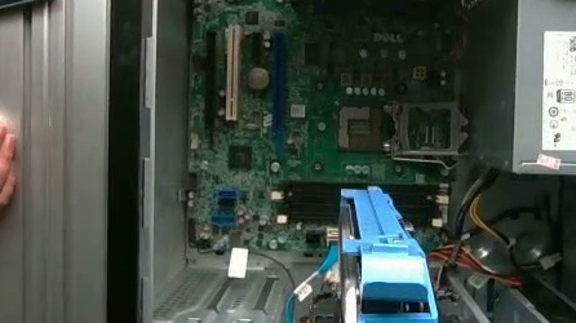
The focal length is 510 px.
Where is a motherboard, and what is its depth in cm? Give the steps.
Pixel: (324, 93)
Edge pixels: (190, 118), (464, 121)
Size in pixels = √((464 − 190)² + (121 − 118)²) = 274 px
Real size ≈ 24.8 cm
Depth = focal length × real size ÷ size in pixels = 510 × 24.8 ÷ 274 = 46.2 cm
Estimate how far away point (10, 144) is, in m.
0.480
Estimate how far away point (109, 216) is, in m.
0.316
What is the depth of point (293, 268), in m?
0.484
